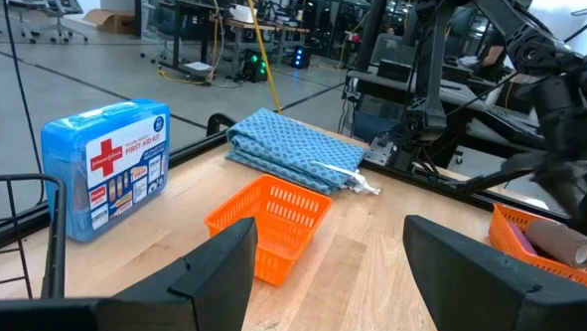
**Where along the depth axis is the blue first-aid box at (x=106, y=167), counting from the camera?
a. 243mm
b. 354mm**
b. 354mm

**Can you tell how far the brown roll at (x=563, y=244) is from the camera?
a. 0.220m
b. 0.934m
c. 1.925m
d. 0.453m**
d. 0.453m

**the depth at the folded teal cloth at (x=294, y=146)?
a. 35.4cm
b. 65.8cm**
b. 65.8cm

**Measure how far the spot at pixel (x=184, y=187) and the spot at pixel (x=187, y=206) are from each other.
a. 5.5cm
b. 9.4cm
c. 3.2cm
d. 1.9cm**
a. 5.5cm

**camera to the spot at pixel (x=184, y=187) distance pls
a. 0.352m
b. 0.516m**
b. 0.516m

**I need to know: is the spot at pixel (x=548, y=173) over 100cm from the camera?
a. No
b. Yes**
a. No

